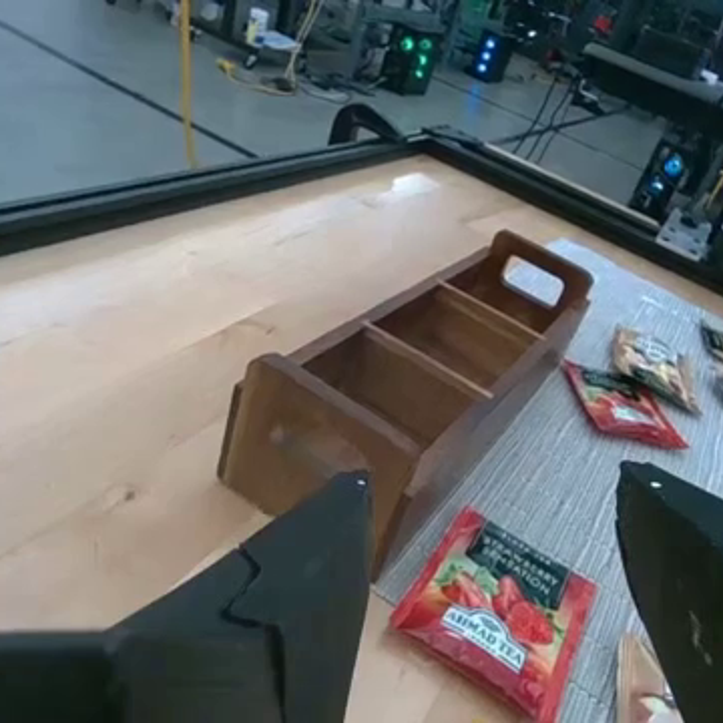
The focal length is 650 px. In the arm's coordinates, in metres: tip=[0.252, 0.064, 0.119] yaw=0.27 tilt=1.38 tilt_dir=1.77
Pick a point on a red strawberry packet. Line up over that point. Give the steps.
Red strawberry packet: pixel (497, 603)
Where the gripper would land: below the picture
Error right in the picture: about 0.058 m
Error up in the picture: about 0.082 m
Picture right, in the arm's axes = (cos(yaw), sin(yaw)) = (cos(0.27), sin(0.27)) = (0.964, 0.267)
Picture up, in the arm's axes = (-sin(yaw), cos(yaw)) = (-0.267, 0.964)
Move = error right * picture right + error up * picture up = 0.058 * (0.964, 0.267) + 0.082 * (-0.267, 0.964) = (0.034, 0.095) m
New position = tip + move = (0.252, 0.064) + (0.034, 0.095) = (0.286, 0.159) m
Distance to move = sqrt(0.034^2 + 0.095^2) = 0.101 m
Lined up before moving (within 0.02 m)? 0.101 >= 0.02, so no
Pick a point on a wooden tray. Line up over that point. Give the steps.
Wooden tray: pixel (394, 398)
Where the gripper would land: below the picture
Error right in the picture: about 0.006 m
Error up in the picture: about 0.168 m
Picture right, in the arm's axes = (cos(yaw), sin(yaw)) = (cos(0.27), sin(0.27)) = (0.964, 0.267)
Picture up, in the arm's axes = (-sin(yaw), cos(yaw)) = (-0.267, 0.964)
Move = error right * picture right + error up * picture up = 0.006 * (0.964, 0.267) + 0.168 * (-0.267, 0.964) = (-0.039, 0.164) m
New position = tip + move = (0.252, 0.064) + (-0.039, 0.164) = (0.213, 0.228) m
Distance to move = sqrt((-0.039)^2 + 0.164^2) = 0.169 m
Lined up before moving (within 0.02 m)? 0.169 >= 0.02, so no
